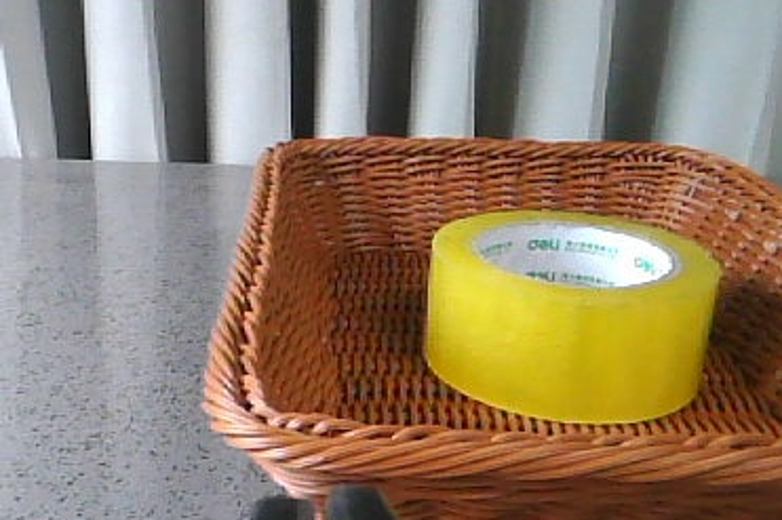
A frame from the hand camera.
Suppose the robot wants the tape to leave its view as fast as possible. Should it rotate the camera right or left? left
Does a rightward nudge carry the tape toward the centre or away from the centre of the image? away from the centre
